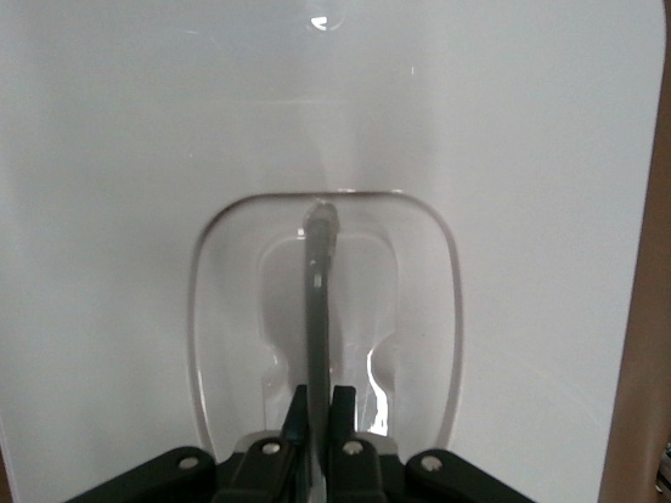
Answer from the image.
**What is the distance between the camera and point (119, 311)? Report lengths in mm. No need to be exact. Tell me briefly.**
Estimated at 224 mm.

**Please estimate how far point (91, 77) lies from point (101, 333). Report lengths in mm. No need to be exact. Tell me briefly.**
Just about 122 mm.

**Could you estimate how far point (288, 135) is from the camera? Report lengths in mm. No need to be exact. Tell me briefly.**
Around 186 mm.

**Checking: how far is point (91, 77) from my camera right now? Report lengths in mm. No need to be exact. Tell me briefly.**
It's roughly 219 mm from the lens.

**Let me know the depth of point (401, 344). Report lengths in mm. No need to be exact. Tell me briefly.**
The depth is 200 mm.

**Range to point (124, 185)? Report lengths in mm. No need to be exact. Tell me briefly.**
Depth: 196 mm.

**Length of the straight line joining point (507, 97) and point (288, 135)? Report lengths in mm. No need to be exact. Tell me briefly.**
About 127 mm apart.

